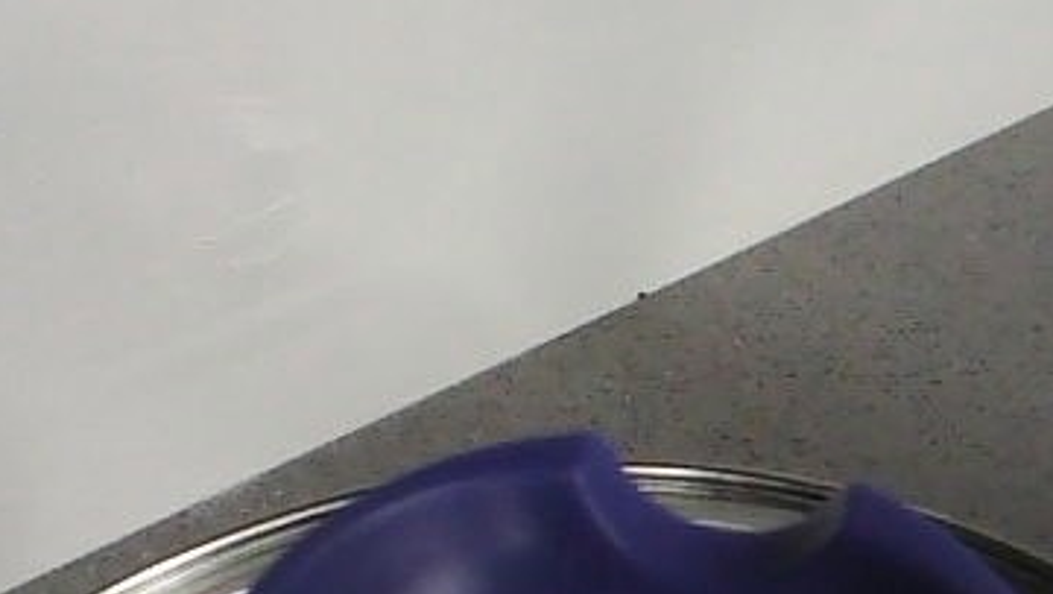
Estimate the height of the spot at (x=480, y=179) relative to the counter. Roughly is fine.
70 mm
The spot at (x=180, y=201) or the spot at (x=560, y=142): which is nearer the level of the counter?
the spot at (x=560, y=142)
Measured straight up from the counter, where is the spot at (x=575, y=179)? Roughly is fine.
57 mm
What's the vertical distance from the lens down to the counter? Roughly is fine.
279 mm
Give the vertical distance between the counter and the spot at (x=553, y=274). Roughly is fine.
25 mm
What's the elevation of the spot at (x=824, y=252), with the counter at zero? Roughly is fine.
0 mm
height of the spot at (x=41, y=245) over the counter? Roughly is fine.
95 mm
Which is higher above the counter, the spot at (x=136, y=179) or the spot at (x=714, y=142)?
the spot at (x=136, y=179)
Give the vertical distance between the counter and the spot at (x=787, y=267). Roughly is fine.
0 mm
